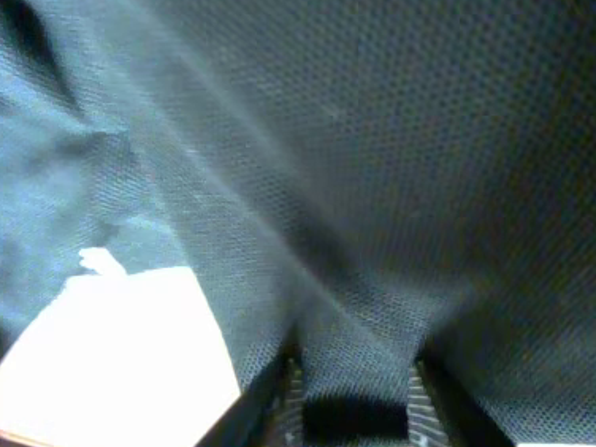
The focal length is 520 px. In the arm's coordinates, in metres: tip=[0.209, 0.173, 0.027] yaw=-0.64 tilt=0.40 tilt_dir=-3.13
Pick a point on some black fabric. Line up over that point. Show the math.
Black fabric: at (490, 126)
Spot straight below the gripper: (369, 341)
Offset right in the image ≈ 0.016 m
Offset up in the image ≈ 0.048 m
Image right, in the arm's axes = (cos(yaw), sin(yaw)) = (cos(-0.64), sin(-0.64)) = (0.802, -0.597)
Image up, in the arm's axes = (-sin(yaw), cos(yaw)) = (0.597, 0.802)
Move = offset right × image right + offset up × image up = 0.016 × (0.802, -0.597) + 0.048 × (0.597, 0.802) = (0.041, 0.029) m
Target = tip + move = (0.209, 0.173) + (0.041, 0.029) = (0.250, 0.202) m
Length of the move = √(0.041² + 0.029²) = 0.050 m
Already lined up (within 0.02 m)? 0.050 ≥ 0.02, so no
